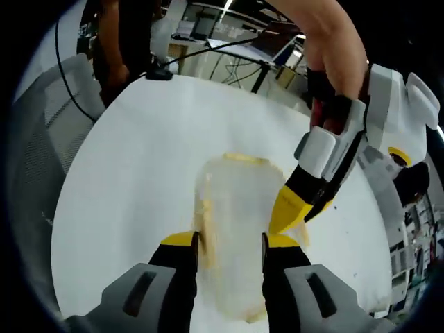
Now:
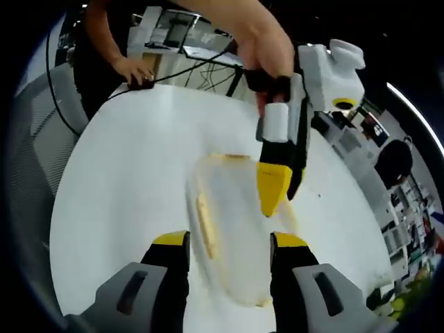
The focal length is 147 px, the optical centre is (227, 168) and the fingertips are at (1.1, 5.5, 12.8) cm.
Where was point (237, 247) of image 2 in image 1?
[238, 258]
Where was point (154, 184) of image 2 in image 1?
[164, 181]
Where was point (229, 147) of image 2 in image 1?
[249, 148]
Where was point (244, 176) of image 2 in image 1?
[259, 182]
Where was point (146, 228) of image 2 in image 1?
[152, 228]
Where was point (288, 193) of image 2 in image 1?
[305, 218]
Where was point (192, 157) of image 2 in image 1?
[208, 155]
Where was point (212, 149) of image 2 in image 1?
[230, 149]
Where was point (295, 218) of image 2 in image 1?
[308, 237]
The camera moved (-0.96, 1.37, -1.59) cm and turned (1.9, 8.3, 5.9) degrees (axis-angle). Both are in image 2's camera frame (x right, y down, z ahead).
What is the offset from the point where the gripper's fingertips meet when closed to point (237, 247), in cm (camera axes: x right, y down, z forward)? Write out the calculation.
Same point in image 1: (238, 258)
Lens distortion: too large to triangulate
Depth ≈ 18.8 cm
Right of the camera ≈ 1.5 cm
Down from the camera ≈ 11.2 cm
From the fingertips = (right, down, depth) − fingertips = (1.5, 11.2, 18.8) − (1.1, 5.5, 12.8) = (0.4, 5.7, 6.0) cm
Between the fingers? no
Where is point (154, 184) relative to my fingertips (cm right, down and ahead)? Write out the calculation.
Same point in image 1: (164, 181)
Lens distortion: too large to triangulate
Depth ≈ 20.2 cm
Right of the camera ≈ -11.1 cm
Down from the camera ≈ 2.4 cm
From the fingertips = (right, down, depth) − fingertips = (-11.1, 2.4, 20.2) − (1.1, 5.5, 12.8) = (-12.2, -3.1, 7.4) cm
Between the fingers? no
